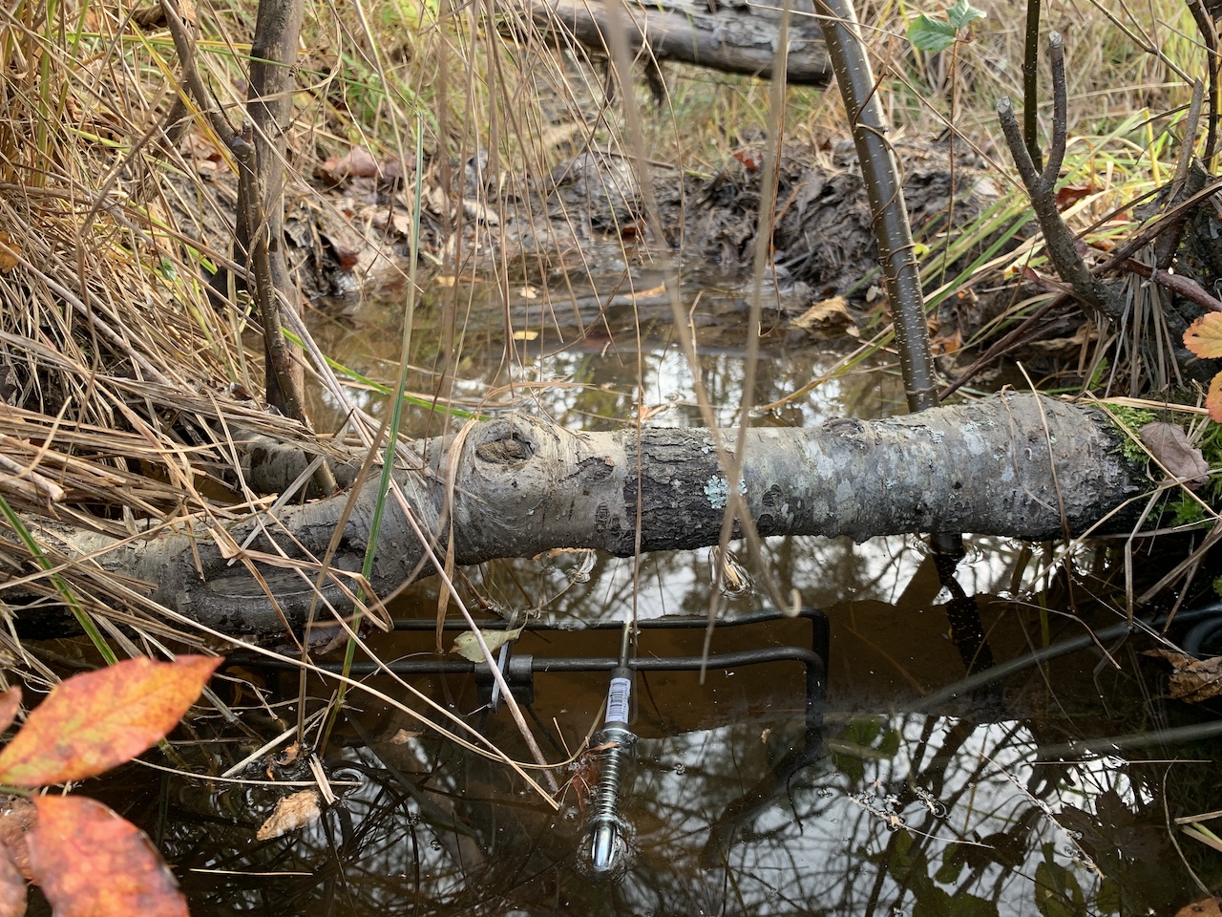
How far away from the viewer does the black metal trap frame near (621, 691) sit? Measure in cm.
About 56.1 cm from the camera.
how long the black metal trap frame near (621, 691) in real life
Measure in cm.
around 29.1 cm
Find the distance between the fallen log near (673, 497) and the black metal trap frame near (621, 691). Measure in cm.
About 10.2 cm.
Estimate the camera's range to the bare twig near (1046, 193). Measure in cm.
I'd estimate 64.4 cm.
